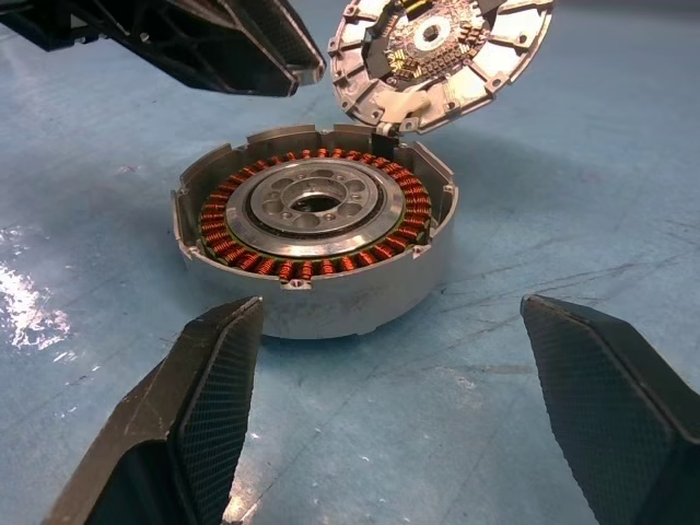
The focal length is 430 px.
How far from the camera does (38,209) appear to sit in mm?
206

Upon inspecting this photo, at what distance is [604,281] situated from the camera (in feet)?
0.503

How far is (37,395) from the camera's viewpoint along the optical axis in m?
0.131

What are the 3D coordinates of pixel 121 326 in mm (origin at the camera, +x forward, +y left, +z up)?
(150, 78, -22)

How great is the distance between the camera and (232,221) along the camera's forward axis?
0.471 feet

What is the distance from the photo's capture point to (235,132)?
0.255m

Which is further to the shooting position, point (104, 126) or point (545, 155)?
point (104, 126)

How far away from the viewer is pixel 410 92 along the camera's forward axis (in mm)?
173

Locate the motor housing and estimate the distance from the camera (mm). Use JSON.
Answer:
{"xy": [350, 296], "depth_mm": 120}

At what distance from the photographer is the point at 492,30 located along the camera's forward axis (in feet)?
0.556

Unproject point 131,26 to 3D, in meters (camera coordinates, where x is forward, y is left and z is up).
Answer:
(0.109, 0.055, 0.061)

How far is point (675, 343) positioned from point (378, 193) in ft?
0.346

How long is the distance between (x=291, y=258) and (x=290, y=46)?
59mm

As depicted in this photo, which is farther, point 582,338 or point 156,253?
point 156,253

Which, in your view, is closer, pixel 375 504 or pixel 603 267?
pixel 375 504

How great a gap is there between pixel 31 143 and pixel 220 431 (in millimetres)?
271

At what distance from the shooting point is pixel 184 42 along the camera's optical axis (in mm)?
108

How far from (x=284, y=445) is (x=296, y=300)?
1.56 inches
